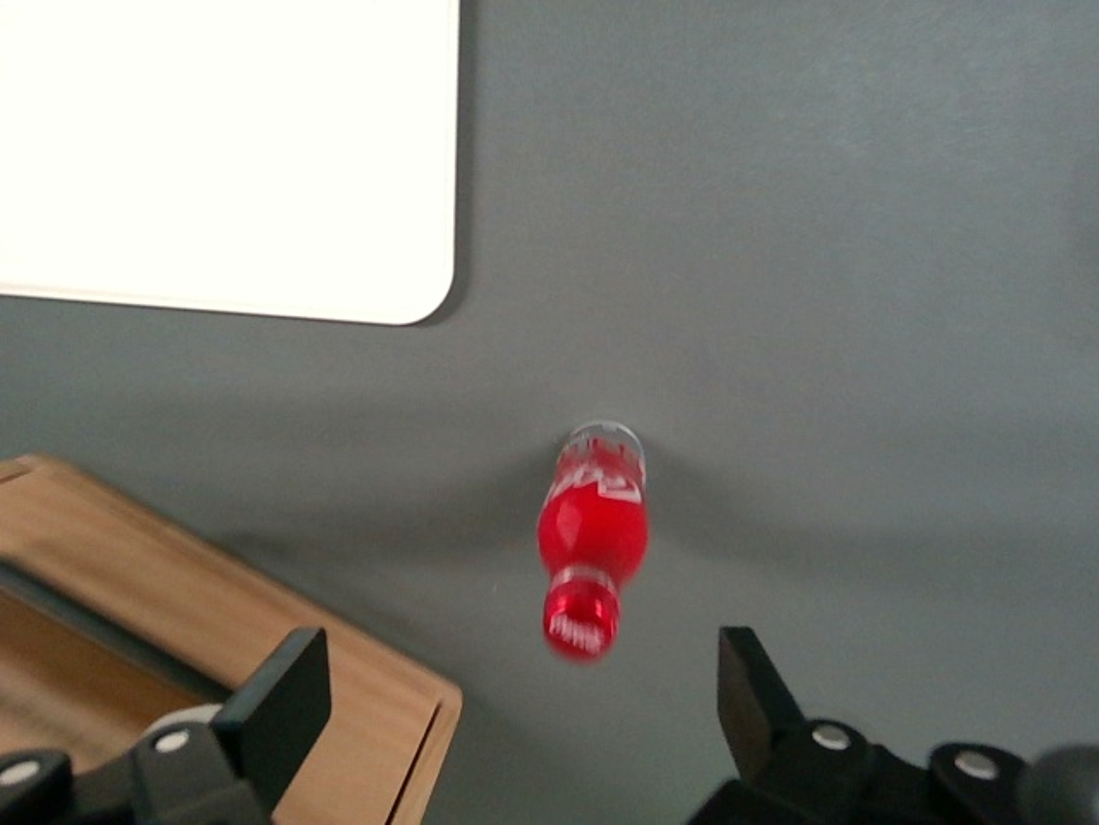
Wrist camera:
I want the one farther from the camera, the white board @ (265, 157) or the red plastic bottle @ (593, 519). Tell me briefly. That's the white board.
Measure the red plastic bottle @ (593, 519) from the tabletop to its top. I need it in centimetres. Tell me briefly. Its top is 18.1 cm up.
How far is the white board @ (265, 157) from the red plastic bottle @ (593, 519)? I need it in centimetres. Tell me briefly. Roughly 28.0 cm in a straight line.
